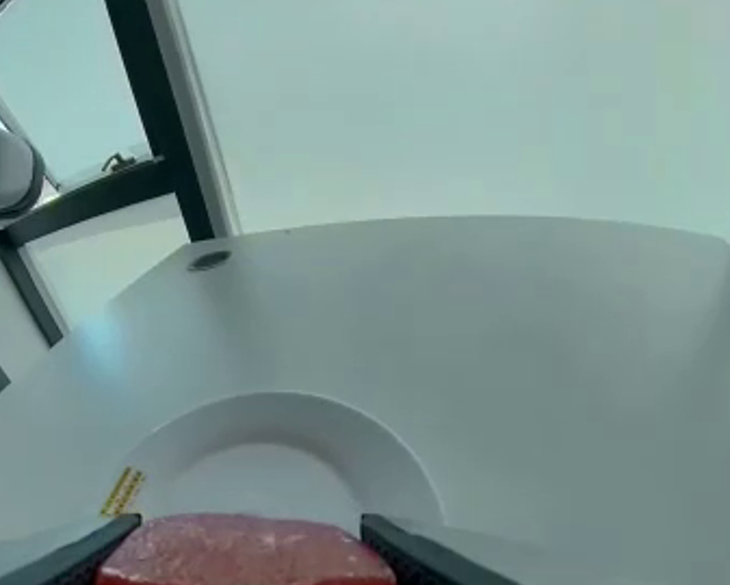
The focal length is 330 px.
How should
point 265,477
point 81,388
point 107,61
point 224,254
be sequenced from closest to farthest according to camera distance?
point 265,477
point 81,388
point 224,254
point 107,61

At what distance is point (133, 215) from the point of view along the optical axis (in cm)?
80.6

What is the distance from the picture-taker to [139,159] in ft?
3.03

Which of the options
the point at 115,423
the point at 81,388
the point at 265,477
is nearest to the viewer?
the point at 265,477

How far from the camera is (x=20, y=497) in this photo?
0.09 meters

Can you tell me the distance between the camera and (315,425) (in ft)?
0.52

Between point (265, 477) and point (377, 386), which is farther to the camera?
point (377, 386)

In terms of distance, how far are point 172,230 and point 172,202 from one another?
90 millimetres

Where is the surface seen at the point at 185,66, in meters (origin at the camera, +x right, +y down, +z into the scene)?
(-0.381, -0.575, 0.660)

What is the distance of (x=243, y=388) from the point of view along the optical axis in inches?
7.49

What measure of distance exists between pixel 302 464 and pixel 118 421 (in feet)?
0.43

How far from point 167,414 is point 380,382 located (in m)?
0.14

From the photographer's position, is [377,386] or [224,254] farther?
[224,254]

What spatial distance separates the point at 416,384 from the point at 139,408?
0.594 ft

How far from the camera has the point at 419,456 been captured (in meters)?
0.15

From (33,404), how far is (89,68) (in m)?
1.10

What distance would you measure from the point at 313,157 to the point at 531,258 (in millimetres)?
612

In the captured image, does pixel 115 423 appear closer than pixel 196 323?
Yes

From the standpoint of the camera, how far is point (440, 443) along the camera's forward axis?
15.8cm

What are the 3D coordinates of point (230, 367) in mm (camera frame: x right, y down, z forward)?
(-92, 52, 212)

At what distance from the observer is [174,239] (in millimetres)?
854

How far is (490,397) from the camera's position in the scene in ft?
0.61

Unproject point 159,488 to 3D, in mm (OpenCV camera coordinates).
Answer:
(-94, 94, 117)
